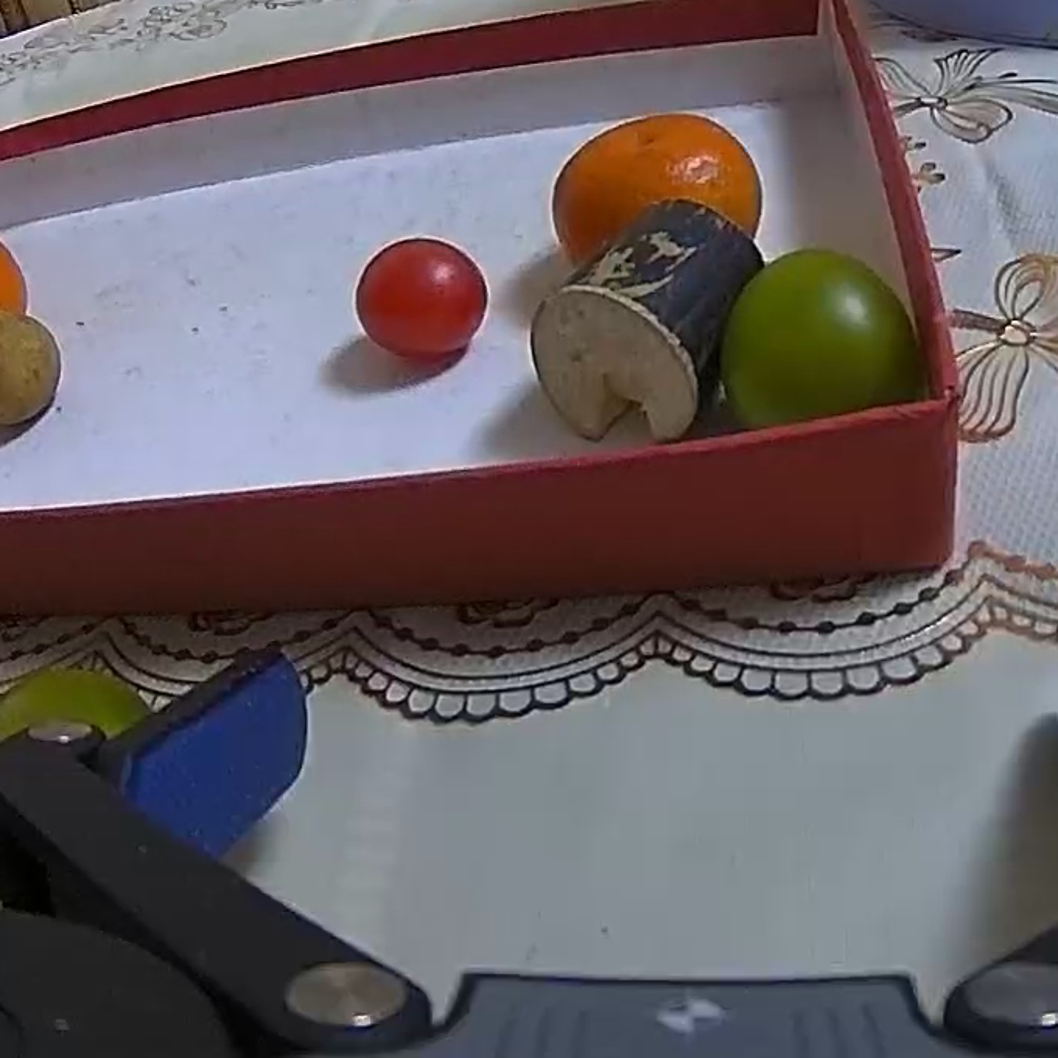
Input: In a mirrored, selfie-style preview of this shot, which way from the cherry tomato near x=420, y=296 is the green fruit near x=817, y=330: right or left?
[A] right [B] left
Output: B
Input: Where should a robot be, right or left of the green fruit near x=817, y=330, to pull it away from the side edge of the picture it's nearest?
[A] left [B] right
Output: A
